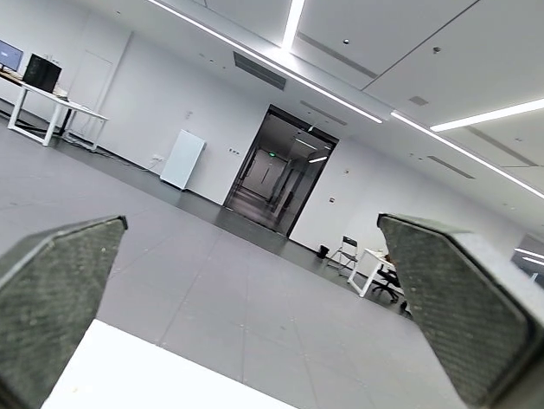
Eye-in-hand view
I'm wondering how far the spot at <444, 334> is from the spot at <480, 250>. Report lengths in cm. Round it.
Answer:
About 2 cm
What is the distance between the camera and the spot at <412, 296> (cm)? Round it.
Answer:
About 8 cm
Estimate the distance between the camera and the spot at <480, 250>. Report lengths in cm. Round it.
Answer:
About 6 cm
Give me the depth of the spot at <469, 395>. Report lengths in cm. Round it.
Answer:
About 6 cm
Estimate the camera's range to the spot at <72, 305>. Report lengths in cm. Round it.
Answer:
About 7 cm
